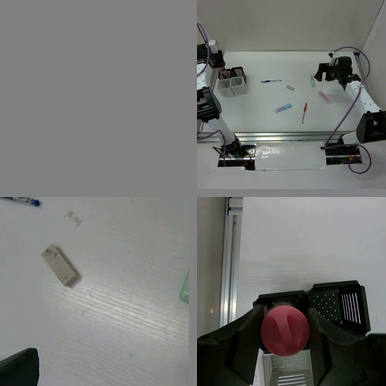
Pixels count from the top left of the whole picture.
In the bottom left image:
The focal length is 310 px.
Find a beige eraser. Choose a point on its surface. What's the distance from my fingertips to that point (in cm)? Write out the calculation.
Where the fingertips would meet: pixel (126, 356), depth ≈ 14.9 cm
Beige eraser: pixel (60, 265), depth ≈ 37.5 cm
Forward = object depth - fingertip depth = 37.5 - 14.9 = 22.6 cm
Right of the fingertips ≈ -8.9 cm
Down from the fingertips ≈ -8.2 cm
Total distance = √(forward² + right² + down²) = √(22.6² + (-8.9)² + (-8.2)²) = 25.6 cm
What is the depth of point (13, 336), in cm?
39.6
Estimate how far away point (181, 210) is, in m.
0.346
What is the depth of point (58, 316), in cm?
38.0
